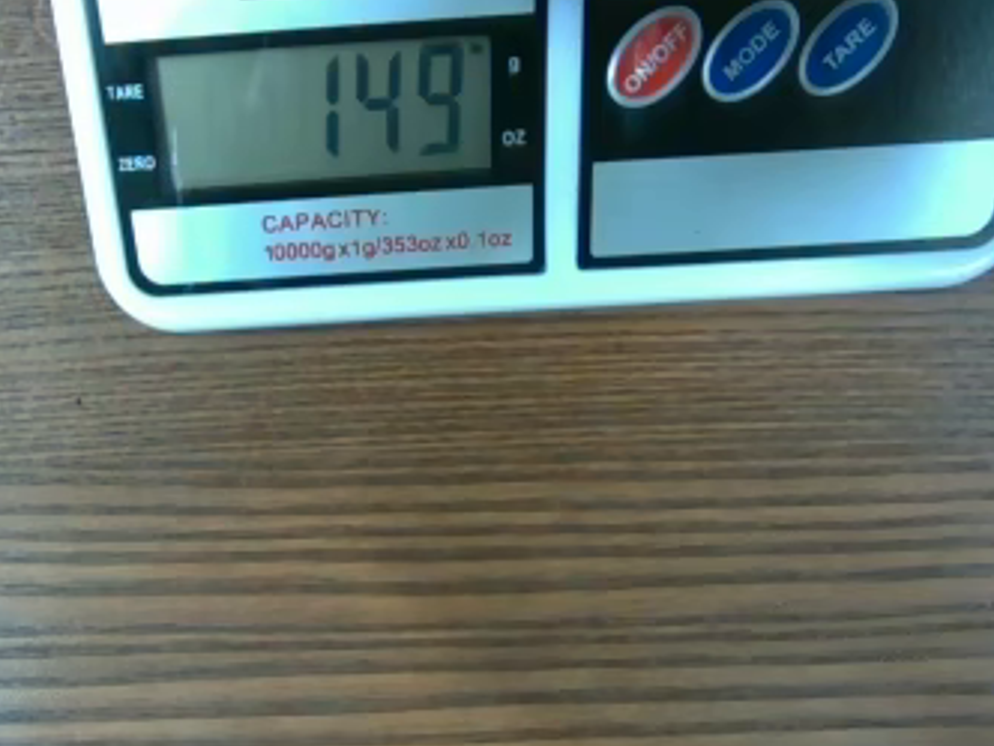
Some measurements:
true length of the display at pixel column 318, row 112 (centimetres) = 5.0
